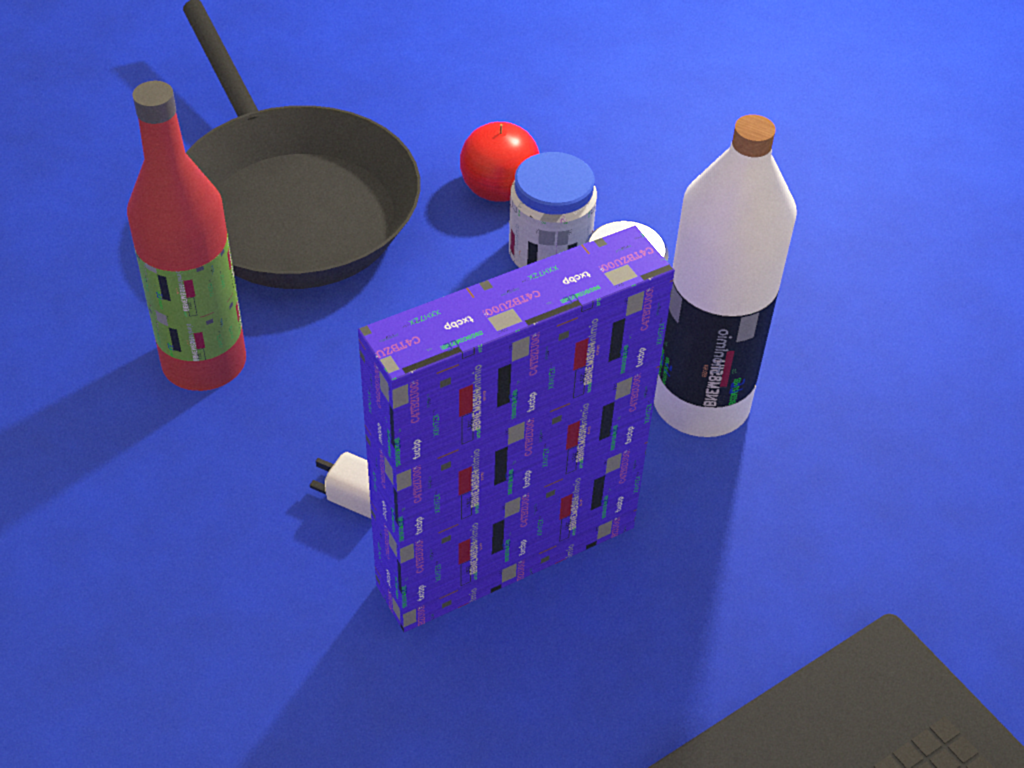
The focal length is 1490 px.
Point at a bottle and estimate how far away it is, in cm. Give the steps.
Pixel: (183, 253)
Opposite edges: (134, 245), (225, 225)
Size in the image = sqrt((225 - 134)^2 + (245 - 225)^2) = 93 px
Real size ≈ 7.4 cm
Depth = focal length * real size / size in the image = 1490 * 7.4 / 93 = 118.6 cm
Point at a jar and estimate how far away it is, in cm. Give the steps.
Pixel: (550, 206)
Opposite edges: (510, 208), (594, 212)
Size in the image = sqrt((594 - 510)^2 + (212 - 208)^2) = 84 px
Real size ≈ 7.8 cm
Depth = focal length * real size / size in the image = 1490 * 7.8 / 84 = 138.4 cm
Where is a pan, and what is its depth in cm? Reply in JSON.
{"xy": [301, 182], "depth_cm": 150.0}
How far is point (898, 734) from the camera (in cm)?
111.3
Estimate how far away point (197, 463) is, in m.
1.272
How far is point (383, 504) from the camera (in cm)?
107.7
